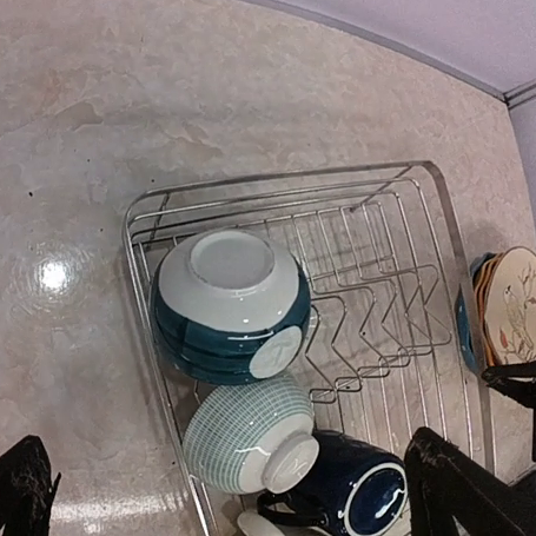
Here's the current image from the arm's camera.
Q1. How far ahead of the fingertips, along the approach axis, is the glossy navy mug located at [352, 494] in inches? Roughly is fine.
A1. around 4 inches

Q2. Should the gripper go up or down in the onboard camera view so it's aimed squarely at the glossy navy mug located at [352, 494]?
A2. down

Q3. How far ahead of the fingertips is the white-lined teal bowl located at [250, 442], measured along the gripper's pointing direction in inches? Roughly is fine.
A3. around 4 inches

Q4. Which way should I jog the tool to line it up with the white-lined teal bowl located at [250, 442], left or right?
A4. right

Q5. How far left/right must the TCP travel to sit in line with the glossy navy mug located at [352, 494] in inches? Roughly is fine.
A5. 4 inches right

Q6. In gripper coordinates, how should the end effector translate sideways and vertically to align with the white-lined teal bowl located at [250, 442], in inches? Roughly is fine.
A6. 1 inch right; 5 inches down

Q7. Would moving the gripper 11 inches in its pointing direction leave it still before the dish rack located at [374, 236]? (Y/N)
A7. Y

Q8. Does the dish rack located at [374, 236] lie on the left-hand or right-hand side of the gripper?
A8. right

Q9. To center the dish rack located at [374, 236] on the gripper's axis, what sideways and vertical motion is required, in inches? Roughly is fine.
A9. 7 inches right, then 4 inches down

